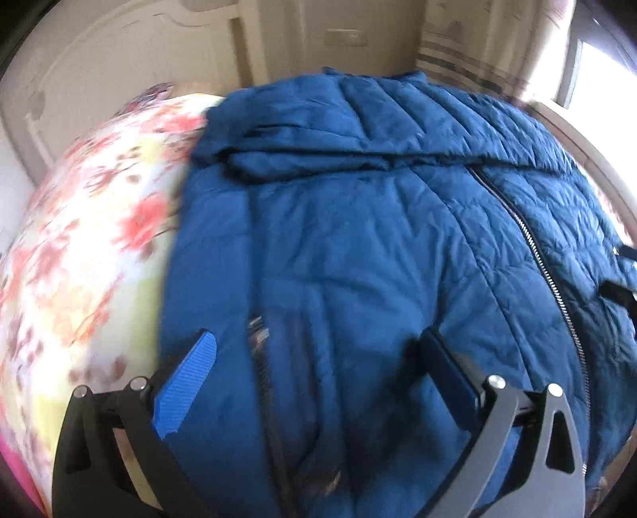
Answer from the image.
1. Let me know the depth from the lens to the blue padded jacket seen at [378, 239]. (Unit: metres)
0.133 m
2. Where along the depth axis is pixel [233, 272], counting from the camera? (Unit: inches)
5.2 in
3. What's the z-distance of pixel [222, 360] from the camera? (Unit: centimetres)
10.5 cm
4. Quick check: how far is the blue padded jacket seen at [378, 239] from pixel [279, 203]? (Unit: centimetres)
7.0 cm
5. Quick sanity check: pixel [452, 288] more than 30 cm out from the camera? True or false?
false
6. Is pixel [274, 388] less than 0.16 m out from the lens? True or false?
true
